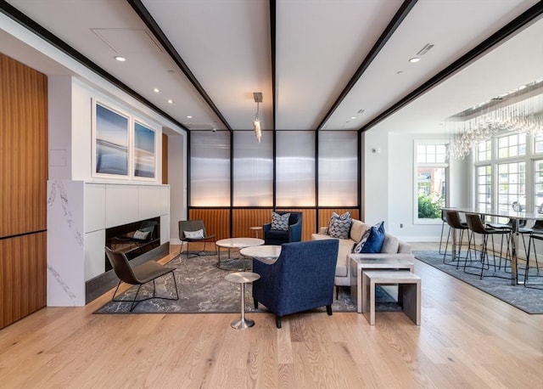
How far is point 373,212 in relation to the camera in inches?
281

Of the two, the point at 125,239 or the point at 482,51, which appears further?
the point at 125,239

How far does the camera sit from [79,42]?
3117mm

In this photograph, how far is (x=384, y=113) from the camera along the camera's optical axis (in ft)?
19.0

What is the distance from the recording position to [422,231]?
24.8 ft

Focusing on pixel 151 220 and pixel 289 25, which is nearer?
pixel 289 25

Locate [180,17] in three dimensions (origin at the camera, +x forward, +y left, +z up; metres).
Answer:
(2.65, 0.82, 1.59)

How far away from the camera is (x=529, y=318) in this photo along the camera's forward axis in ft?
10.0

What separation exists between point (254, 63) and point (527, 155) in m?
5.73

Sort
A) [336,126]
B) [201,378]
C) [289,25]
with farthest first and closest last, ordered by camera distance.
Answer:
1. [336,126]
2. [289,25]
3. [201,378]

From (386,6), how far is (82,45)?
10.1 ft

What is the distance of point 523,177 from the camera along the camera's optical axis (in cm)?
595

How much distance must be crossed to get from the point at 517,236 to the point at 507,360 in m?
2.48

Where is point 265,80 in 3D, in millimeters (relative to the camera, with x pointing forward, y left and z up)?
(4227, 79, 1636)

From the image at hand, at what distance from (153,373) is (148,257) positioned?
10.9 ft

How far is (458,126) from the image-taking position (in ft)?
21.7

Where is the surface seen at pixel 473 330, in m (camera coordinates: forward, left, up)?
(2.81, -1.93, -1.30)

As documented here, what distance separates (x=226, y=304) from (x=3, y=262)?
2246 millimetres

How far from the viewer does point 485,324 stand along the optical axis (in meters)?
2.94

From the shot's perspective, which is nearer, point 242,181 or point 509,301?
point 509,301

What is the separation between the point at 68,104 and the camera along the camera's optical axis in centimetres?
346

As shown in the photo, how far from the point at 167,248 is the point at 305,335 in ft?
13.9

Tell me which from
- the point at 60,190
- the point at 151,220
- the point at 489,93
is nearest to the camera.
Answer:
the point at 60,190
